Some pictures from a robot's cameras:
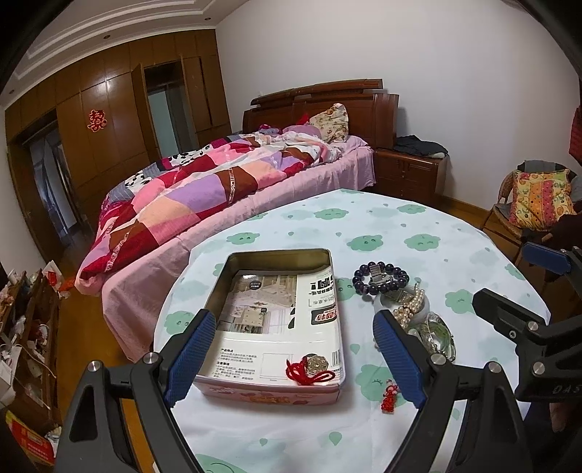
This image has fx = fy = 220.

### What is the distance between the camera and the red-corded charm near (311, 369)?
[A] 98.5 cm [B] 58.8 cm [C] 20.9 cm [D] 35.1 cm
C

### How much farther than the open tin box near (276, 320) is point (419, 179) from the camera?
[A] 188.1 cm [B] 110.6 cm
B

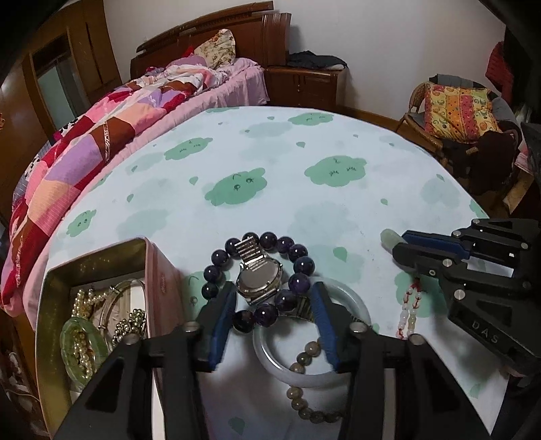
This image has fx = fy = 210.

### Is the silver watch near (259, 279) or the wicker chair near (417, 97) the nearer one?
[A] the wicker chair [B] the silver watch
B

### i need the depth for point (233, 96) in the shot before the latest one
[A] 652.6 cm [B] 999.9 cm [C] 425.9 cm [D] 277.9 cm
D

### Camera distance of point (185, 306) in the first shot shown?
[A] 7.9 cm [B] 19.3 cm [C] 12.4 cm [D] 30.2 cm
D

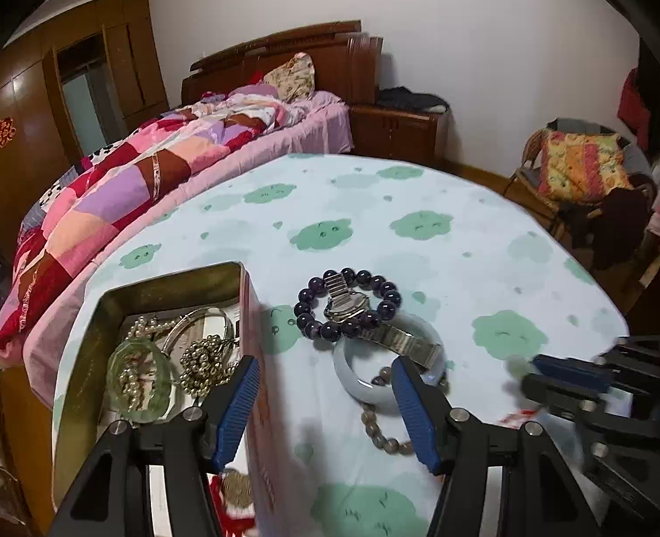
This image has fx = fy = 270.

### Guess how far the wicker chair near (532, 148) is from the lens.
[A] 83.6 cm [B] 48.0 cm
A

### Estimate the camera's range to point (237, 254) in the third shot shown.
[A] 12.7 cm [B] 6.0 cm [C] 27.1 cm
C

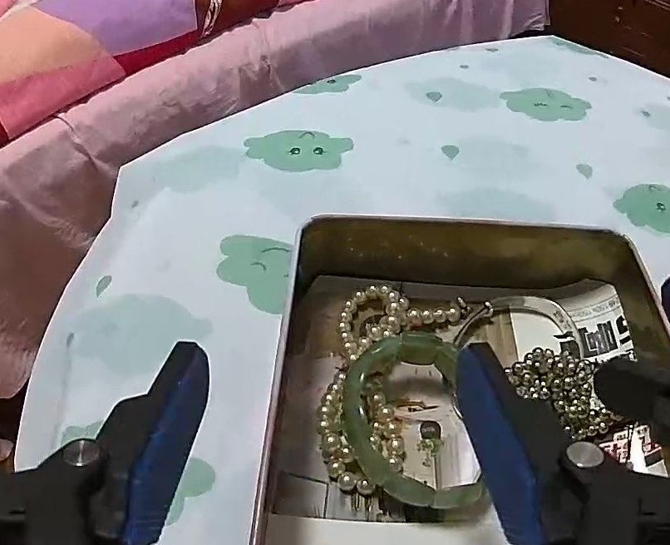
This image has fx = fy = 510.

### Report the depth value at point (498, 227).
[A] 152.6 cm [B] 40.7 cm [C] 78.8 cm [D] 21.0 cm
D

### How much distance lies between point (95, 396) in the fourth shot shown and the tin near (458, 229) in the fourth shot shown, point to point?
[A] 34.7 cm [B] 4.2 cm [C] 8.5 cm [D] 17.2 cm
D

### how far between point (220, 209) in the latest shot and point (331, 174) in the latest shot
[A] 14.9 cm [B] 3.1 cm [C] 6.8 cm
C

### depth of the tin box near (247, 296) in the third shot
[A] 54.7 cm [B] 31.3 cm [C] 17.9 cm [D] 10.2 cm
C

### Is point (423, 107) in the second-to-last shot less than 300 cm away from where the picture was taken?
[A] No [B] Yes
B

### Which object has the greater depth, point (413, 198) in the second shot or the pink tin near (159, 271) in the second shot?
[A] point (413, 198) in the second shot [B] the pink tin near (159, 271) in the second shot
A

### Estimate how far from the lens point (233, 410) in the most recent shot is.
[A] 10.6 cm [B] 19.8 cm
B

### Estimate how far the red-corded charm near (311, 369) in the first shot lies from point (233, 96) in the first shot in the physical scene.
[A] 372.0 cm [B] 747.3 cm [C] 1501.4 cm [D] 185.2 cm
A

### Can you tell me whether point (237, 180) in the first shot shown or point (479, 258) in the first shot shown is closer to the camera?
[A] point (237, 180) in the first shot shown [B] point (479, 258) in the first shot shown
B

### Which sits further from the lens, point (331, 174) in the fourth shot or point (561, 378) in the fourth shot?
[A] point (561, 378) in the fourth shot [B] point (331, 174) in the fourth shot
B

